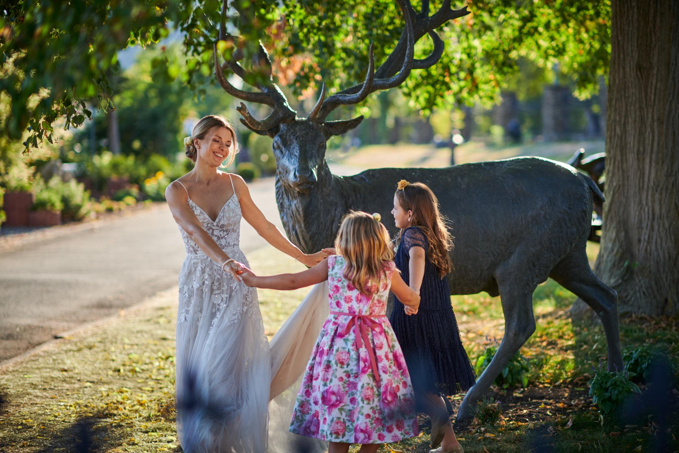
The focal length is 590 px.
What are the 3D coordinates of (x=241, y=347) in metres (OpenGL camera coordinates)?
(-0.60, -0.73, -3.59)

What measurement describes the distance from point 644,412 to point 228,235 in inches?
119

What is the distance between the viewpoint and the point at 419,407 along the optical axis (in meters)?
3.46

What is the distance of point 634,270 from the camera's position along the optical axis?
20.6 ft

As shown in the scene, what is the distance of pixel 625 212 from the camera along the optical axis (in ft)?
20.7

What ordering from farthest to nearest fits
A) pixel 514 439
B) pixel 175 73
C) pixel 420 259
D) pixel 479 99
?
pixel 479 99, pixel 514 439, pixel 420 259, pixel 175 73

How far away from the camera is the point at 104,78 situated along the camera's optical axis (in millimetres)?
4211

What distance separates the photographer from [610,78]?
20.4 feet

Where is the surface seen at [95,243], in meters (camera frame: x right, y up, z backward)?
(-5.06, -0.36, -12.23)

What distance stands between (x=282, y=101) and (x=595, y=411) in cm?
326

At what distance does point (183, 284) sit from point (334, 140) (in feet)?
105

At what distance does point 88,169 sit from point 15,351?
1346 cm

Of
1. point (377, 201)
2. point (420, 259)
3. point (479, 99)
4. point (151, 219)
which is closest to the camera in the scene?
point (420, 259)

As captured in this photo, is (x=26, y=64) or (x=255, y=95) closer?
(x=26, y=64)

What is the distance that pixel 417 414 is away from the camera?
3793 millimetres

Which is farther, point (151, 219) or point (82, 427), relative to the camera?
point (151, 219)

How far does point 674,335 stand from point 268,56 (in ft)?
15.1

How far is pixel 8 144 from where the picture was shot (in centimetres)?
1295

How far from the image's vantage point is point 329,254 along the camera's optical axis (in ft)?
12.0

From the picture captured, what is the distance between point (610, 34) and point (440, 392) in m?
5.17

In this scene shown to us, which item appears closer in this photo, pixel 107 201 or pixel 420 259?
pixel 420 259

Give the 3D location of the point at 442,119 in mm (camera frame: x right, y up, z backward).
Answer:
(8262, 8521, -47219)

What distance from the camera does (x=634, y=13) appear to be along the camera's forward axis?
232 inches
